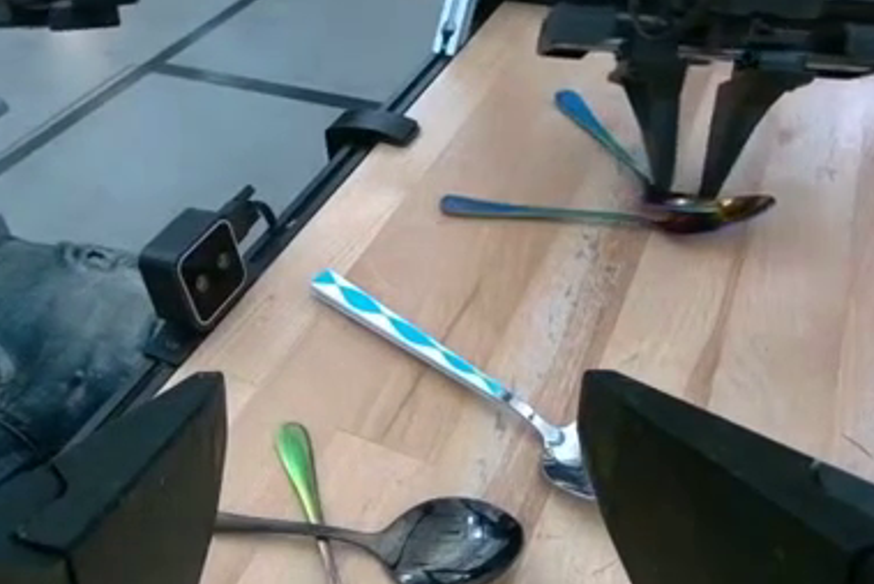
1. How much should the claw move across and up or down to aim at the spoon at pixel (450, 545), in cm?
right 3.4 cm, then down 13.1 cm
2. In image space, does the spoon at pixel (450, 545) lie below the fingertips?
yes
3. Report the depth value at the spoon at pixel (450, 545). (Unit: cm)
around 26.9 cm
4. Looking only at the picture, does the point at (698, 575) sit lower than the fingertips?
yes
